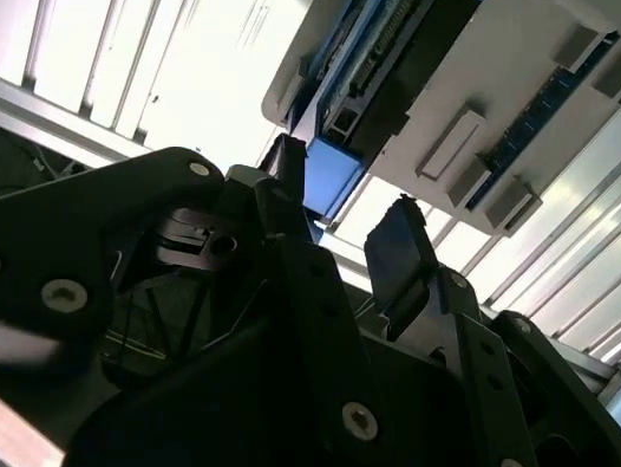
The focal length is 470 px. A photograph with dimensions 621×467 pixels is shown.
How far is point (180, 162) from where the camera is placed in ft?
0.34

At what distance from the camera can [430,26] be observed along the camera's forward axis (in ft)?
0.48

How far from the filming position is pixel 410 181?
337 millimetres

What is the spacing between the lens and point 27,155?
3.971 feet

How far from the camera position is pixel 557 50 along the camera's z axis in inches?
11.26

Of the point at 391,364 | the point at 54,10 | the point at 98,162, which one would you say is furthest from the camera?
the point at 98,162

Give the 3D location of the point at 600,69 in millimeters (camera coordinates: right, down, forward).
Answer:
(183, -104, 290)

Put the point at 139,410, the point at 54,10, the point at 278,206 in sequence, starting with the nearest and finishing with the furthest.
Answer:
the point at 139,410
the point at 278,206
the point at 54,10

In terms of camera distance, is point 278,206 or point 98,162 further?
point 98,162

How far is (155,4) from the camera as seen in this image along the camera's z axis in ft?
0.93

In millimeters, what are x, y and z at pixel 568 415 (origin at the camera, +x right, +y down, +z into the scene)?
(52, 37, 95)

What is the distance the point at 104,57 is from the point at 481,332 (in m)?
0.30

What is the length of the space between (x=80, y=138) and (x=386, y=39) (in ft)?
0.87

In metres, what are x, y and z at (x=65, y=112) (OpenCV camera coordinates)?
(-0.170, -0.084, 0.322)

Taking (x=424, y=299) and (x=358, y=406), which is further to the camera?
(x=424, y=299)

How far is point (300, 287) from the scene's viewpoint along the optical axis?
0.268 ft

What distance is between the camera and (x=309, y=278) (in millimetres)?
85

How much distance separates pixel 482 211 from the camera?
34.9cm

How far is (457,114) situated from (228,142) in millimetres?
159

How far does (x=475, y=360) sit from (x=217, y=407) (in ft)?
0.16

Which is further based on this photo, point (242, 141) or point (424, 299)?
point (242, 141)

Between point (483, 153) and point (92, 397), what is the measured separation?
31.0cm

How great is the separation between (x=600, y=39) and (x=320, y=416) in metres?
0.29
